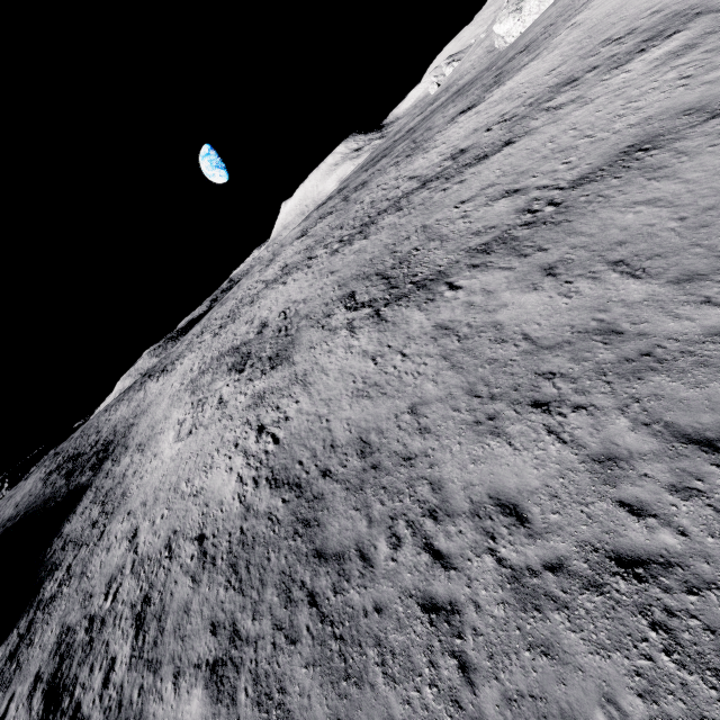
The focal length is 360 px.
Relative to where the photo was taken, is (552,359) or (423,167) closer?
(552,359)

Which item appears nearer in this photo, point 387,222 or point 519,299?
point 519,299

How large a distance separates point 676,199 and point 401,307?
1106cm

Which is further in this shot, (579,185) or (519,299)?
(579,185)

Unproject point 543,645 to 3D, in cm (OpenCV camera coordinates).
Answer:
(334, 518, 654)

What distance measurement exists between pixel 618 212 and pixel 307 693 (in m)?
17.8

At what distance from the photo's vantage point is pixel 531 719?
6.00 m

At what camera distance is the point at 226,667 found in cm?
1021

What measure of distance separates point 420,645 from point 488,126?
3568 centimetres

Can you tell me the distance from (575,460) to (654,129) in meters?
15.7

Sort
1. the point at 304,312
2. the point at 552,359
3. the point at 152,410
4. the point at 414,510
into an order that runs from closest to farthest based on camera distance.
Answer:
the point at 414,510
the point at 552,359
the point at 304,312
the point at 152,410

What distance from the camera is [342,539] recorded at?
1083cm

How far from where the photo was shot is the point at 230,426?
22.2 metres

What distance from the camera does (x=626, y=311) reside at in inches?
406

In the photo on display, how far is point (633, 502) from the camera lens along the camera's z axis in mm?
7207

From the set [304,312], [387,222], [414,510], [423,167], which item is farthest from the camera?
[423,167]

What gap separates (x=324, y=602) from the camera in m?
9.75

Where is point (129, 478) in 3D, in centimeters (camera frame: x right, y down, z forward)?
(-1959, 1011, 3066)

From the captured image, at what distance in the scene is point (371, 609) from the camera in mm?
8844

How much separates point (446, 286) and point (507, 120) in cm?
1985

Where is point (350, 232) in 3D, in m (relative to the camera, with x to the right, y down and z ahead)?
(-1.01, -13.49, 38.03)

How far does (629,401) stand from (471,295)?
800 centimetres

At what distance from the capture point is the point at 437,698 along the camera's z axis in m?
6.92
